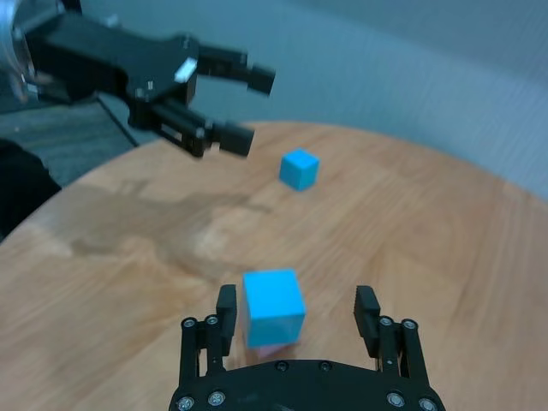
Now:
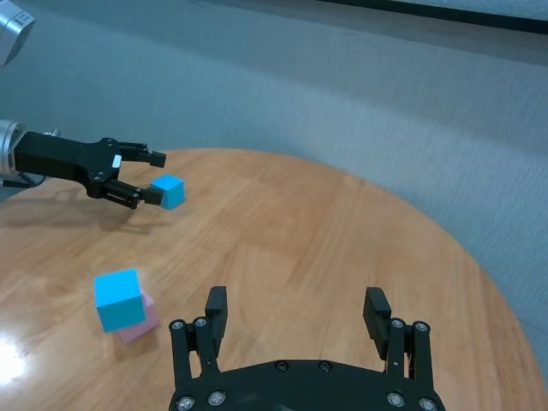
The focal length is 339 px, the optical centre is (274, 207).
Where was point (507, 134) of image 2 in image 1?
out of view
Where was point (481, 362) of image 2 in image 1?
out of view
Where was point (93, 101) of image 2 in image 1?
hidden
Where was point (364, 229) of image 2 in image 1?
[544, 259]
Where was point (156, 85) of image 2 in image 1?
[276, 50]
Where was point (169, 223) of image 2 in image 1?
[300, 209]
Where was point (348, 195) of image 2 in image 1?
[513, 209]
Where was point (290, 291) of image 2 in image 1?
[460, 328]
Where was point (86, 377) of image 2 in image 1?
hidden
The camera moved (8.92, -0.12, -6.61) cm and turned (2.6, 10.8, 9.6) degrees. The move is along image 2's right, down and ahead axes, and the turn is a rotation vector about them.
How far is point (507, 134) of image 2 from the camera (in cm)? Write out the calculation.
Match in image 1: out of view, so can't triangulate
Estimated depth: about 40.6 cm
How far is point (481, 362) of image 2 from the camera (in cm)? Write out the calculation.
Match in image 1: out of view, so can't triangulate
Estimated depth: about 29.1 cm
